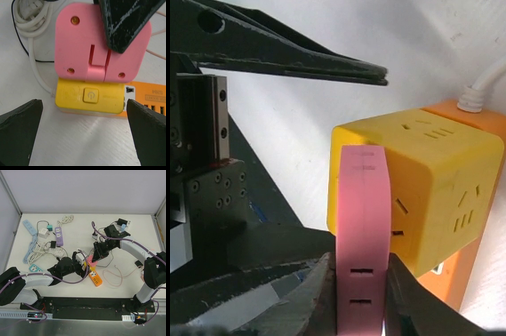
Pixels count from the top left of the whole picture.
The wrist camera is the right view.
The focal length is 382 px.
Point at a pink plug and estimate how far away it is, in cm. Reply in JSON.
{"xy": [363, 219], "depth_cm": 12.0}
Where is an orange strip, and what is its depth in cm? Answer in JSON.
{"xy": [489, 137], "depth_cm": 18.1}
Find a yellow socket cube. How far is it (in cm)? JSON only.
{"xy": [433, 178], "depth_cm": 14.7}
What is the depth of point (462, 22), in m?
0.204
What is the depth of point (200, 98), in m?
0.184
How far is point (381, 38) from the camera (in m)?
0.243
